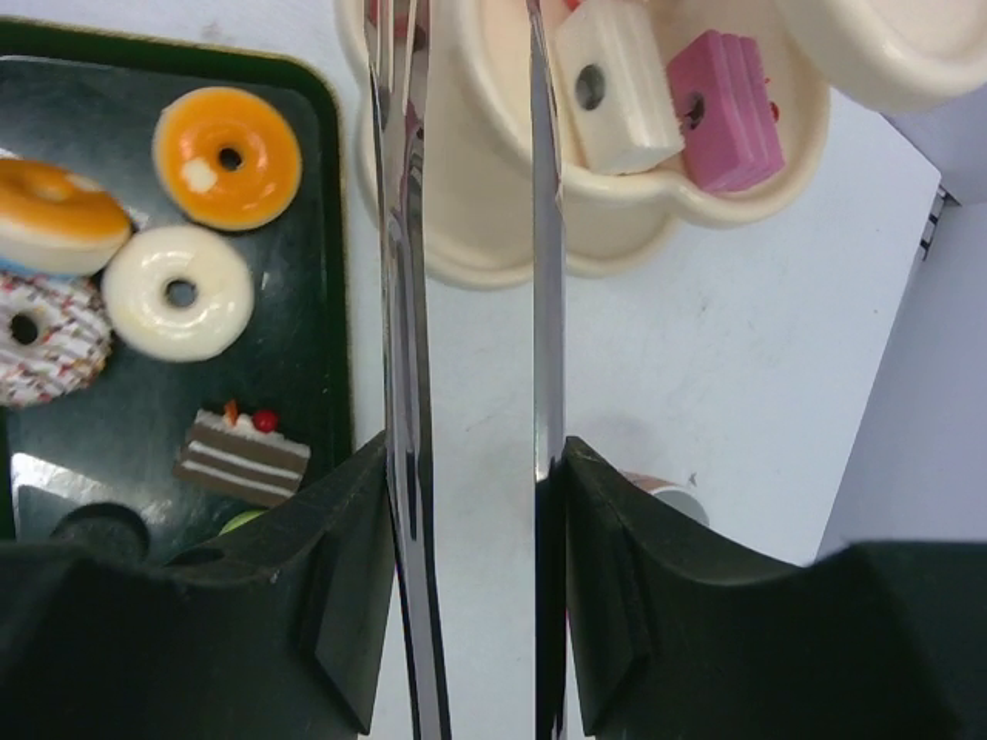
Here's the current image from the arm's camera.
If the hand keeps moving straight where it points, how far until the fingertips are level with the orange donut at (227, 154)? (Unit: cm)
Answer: 20.4
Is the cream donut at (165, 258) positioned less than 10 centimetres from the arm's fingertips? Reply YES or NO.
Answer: NO
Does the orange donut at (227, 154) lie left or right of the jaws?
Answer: left
